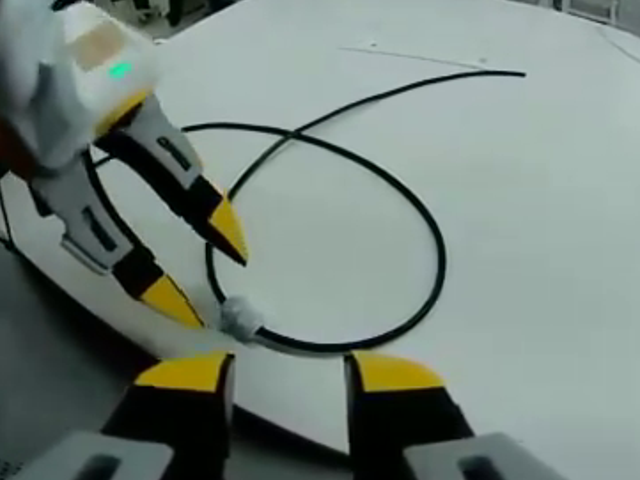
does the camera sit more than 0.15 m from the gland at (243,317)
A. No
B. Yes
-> B
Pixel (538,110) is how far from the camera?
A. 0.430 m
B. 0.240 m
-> A
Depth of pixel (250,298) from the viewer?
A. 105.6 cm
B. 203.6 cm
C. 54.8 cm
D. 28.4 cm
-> D
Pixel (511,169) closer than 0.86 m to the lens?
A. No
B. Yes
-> B
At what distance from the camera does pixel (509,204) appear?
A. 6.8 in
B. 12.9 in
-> B
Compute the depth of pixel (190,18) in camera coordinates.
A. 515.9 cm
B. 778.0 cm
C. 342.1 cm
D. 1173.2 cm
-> C
